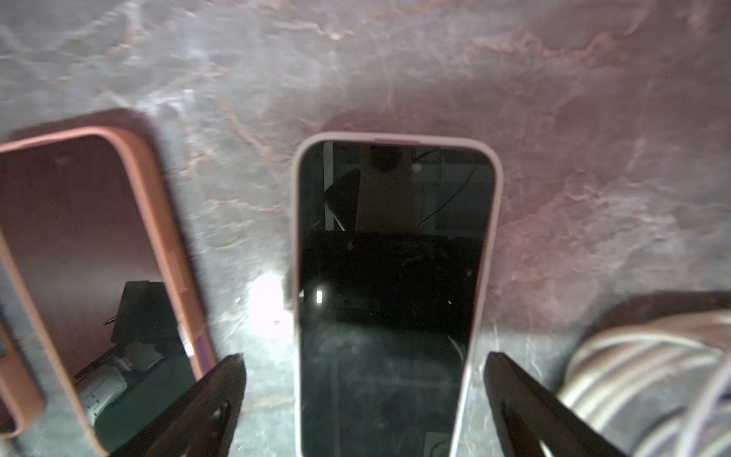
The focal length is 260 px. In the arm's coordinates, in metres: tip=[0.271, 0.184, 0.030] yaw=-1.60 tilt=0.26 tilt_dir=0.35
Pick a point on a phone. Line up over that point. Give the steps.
Phone: at (391, 276)
Spot straight below the gripper: (366, 341)
Gap right in the image ≈ 0.010 m
Gap up in the image ≈ 0.028 m
Image right, in the arm's axes = (cos(yaw), sin(yaw)) = (cos(-1.60), sin(-1.60)) = (-0.029, -1.000)
Image up, in the arm's axes = (-sin(yaw), cos(yaw)) = (1.000, -0.029)
Move = gap right · image right + gap up · image up = 0.010 · (-0.029, -1.000) + 0.028 · (1.000, -0.029) = (0.028, -0.011) m
Target = tip + move = (0.271, 0.184) + (0.028, -0.011) = (0.299, 0.173) m
Distance to move = √(0.028² + (-0.011)²) = 0.030 m
Lined up to begin with (within 0.02 m)? 0.030 ≥ 0.02, so no
